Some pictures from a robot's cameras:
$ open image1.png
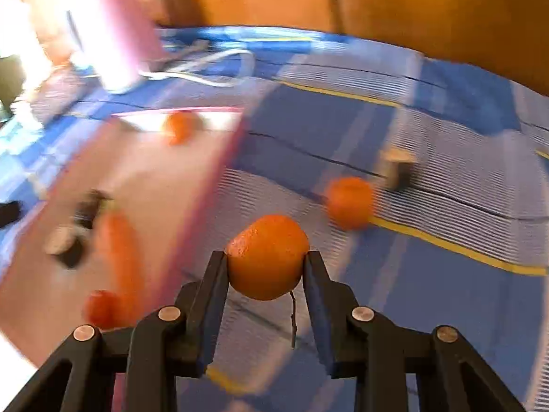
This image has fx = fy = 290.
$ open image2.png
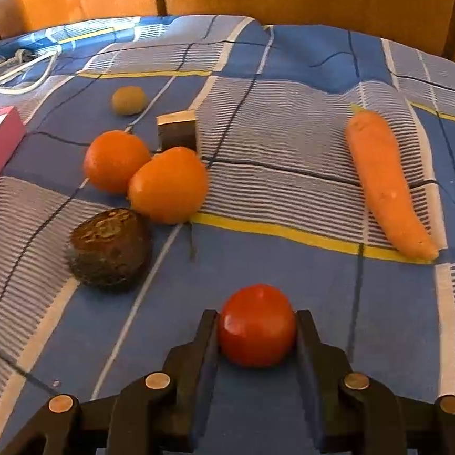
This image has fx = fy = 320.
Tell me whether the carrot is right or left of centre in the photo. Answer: right
